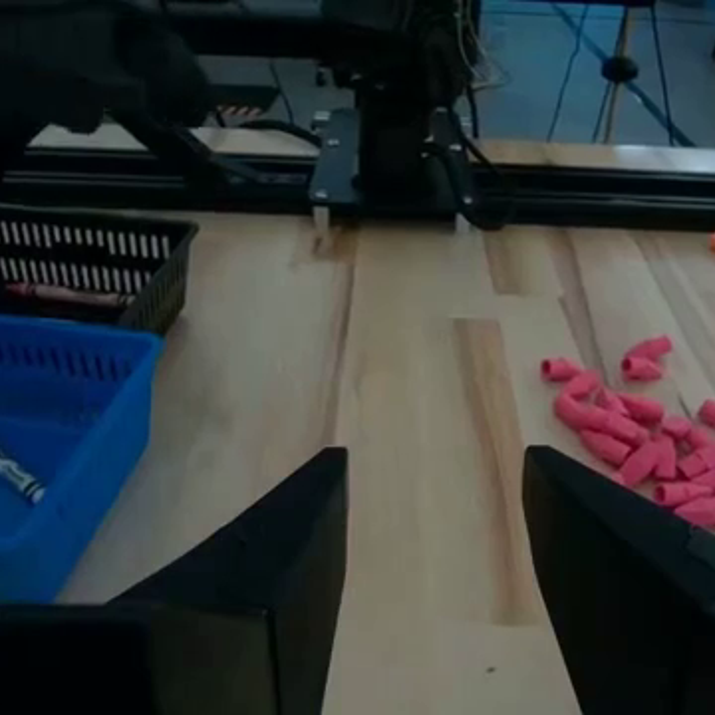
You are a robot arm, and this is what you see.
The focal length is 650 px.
Suppose the picture is shown in a mirror. Does the white-tipped crayon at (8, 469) then appear on the left?
no
After a quarter turn to the right, which edge would the white-tipped crayon be closer to, the top or bottom?
top
